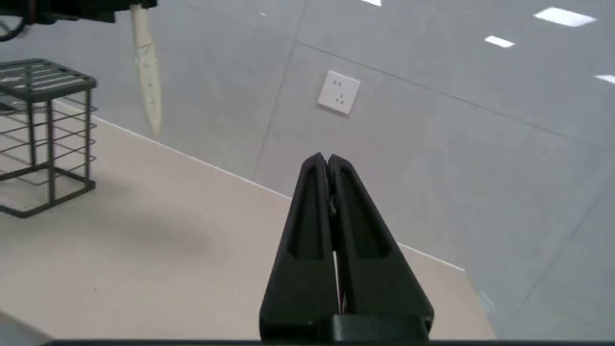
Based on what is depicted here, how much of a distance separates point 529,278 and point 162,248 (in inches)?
35.44

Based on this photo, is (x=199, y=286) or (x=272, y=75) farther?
(x=272, y=75)

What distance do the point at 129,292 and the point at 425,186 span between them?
0.688 metres

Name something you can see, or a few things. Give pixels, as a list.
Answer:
- knife (145,82)

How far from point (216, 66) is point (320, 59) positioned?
11.14 inches

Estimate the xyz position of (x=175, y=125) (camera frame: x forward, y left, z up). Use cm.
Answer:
(91.8, 37.9, 13.6)

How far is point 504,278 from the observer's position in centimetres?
84.6

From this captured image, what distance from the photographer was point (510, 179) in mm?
761

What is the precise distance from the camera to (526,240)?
0.800 metres

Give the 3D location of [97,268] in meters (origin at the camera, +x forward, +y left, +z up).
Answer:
(0.426, 0.282, -0.131)

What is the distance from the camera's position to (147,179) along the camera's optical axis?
0.662 m

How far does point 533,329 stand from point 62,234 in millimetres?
1127

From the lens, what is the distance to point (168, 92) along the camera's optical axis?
89.9 centimetres

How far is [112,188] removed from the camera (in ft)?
1.943

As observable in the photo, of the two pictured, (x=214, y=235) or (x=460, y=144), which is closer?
(x=214, y=235)

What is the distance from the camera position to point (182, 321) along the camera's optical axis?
39.9 centimetres

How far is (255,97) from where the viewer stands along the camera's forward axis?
2.788 ft

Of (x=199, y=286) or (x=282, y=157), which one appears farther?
(x=282, y=157)
